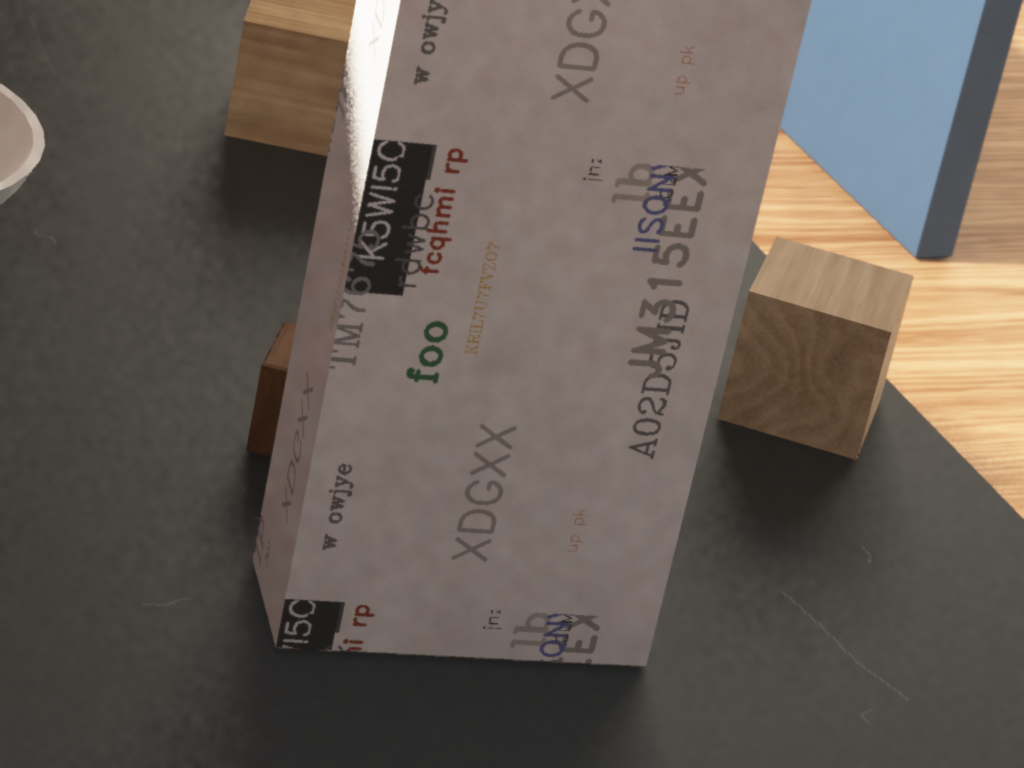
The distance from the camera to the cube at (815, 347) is 937 mm.
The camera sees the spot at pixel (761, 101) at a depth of 767 mm.
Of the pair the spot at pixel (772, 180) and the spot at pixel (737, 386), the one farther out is the spot at pixel (772, 180).
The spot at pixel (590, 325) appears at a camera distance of 786 mm.
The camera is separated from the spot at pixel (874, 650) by 862 mm.
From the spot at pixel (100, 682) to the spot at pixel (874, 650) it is 192 mm.
